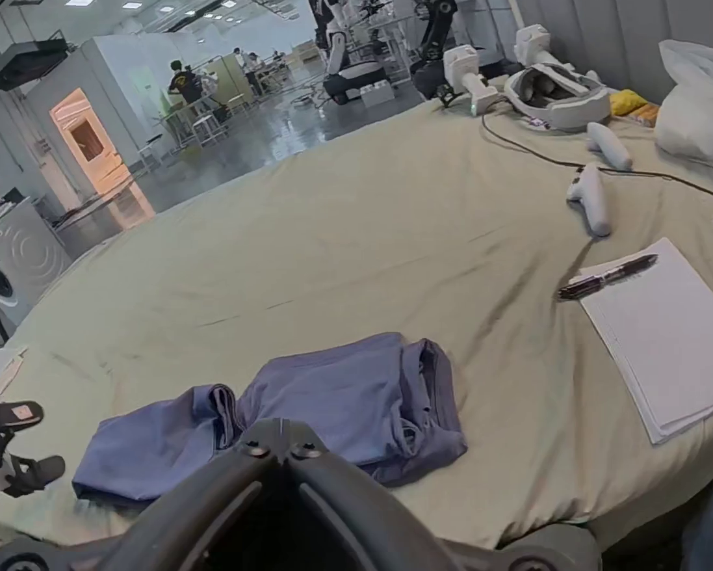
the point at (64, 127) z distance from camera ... 209.8in
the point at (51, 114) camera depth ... 199.9in
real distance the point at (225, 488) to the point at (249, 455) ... 0.6in
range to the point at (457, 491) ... 10.4in
